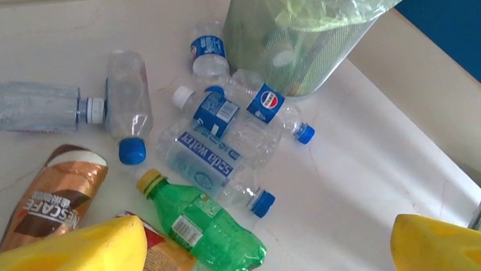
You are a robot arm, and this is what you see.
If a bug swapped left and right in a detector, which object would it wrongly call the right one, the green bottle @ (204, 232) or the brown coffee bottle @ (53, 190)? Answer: the brown coffee bottle
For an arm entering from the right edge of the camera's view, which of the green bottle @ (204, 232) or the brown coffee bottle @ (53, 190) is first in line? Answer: the green bottle
